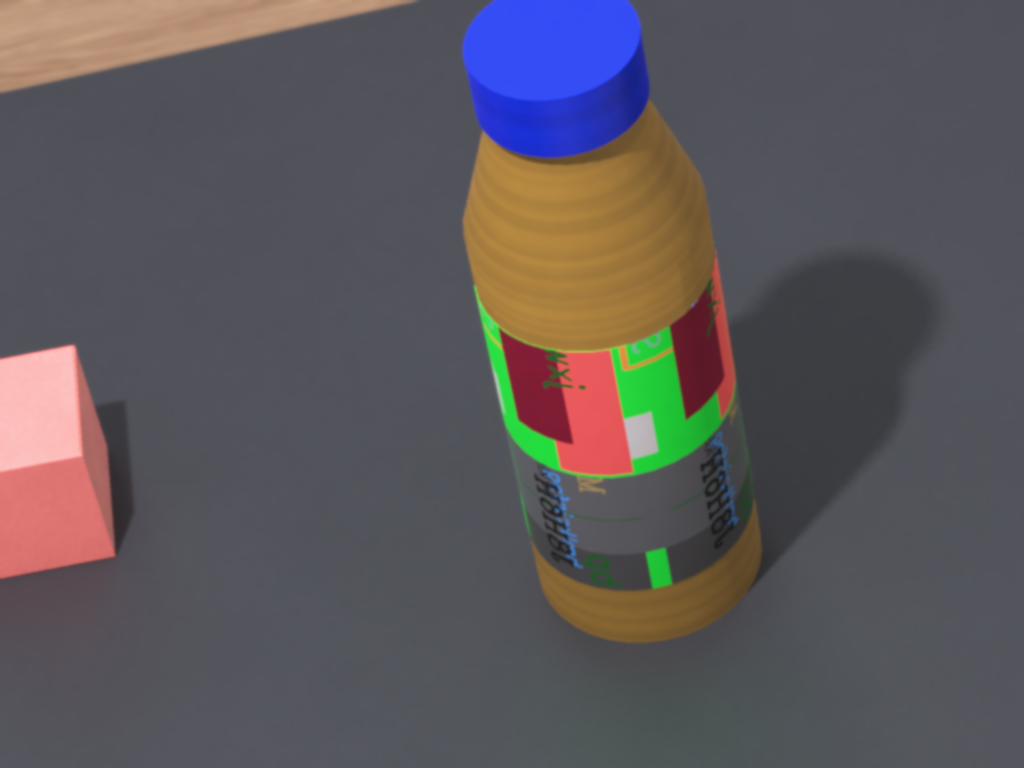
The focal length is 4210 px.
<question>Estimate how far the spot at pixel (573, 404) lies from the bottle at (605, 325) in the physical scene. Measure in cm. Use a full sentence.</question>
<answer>The distance from the bottle at (605, 325) to the spot at pixel (573, 404) is 2.1cm.</answer>
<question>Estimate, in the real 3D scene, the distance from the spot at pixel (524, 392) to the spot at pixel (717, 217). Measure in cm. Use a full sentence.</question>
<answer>The Euclidean distance from the spot at pixel (524, 392) to the spot at pixel (717, 217) measures 12.8cm.</answer>
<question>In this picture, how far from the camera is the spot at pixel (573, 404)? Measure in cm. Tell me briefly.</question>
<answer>The spot at pixel (573, 404) sits 73.9cm from the camera.</answer>
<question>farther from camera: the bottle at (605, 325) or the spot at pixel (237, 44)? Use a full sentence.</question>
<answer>Of the pair the bottle at (605, 325) and the spot at pixel (237, 44), the one farther out is the spot at pixel (237, 44).</answer>
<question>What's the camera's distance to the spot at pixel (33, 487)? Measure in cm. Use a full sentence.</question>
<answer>The camera sees the spot at pixel (33, 487) at a depth of 80.3cm.</answer>
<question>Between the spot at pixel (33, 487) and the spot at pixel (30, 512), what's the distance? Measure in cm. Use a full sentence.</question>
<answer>A string stretched from the spot at pixel (33, 487) to the spot at pixel (30, 512) would measure 0.7cm.</answer>
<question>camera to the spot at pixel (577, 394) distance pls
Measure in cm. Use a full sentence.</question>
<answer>The spot at pixel (577, 394) lies at roughly 73.7cm from the camera.</answer>
